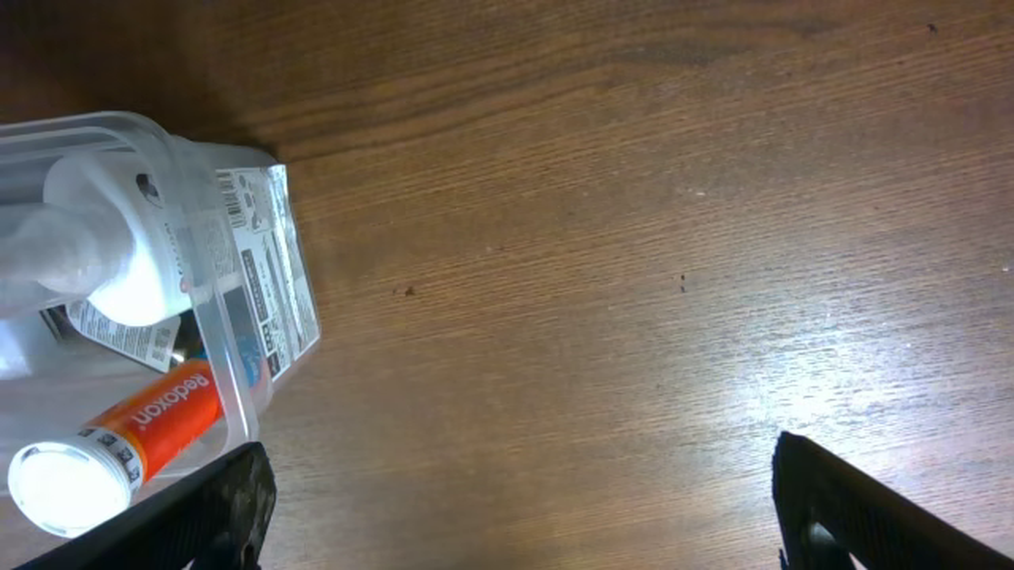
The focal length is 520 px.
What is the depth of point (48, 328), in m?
0.296
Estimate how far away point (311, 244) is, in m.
0.274
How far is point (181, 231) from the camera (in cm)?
17.1
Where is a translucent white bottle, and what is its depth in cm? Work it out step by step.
Position in the image: (89, 239)
Endpoints: (95, 152), (95, 306)
Span in pixels = 306 − 152 = 154 px
Real span ≈ 5.0 cm
Depth = focal length × real span ÷ span in pixels = 520 × 5.0 ÷ 154 = 16.9 cm
